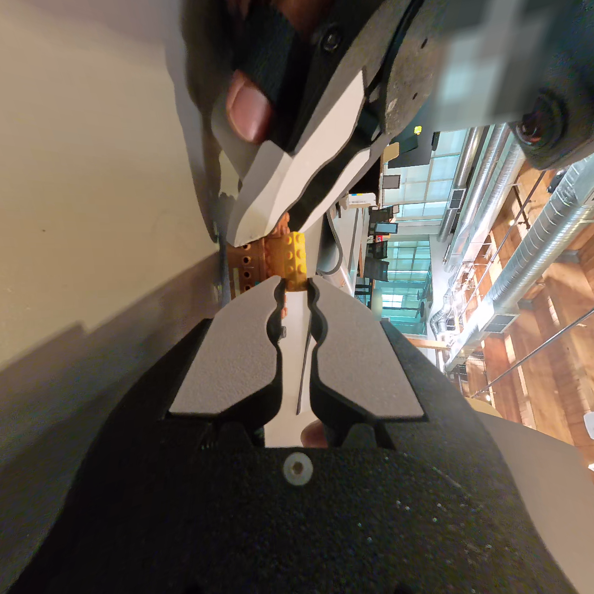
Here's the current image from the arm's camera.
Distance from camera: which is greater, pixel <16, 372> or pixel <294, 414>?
Pixel <294, 414>.
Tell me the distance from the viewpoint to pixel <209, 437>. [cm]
6.0 centimeters.
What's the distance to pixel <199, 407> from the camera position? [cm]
6.5 centimeters.
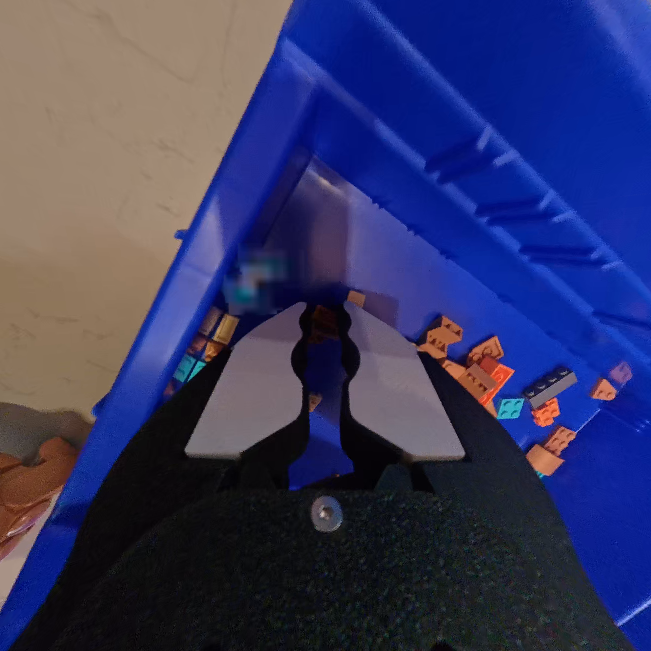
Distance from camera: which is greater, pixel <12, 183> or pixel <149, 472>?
Pixel <12, 183>.
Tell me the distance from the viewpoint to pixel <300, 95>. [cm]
7.6 centimeters.
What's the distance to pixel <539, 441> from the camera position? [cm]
20.4 centimeters.
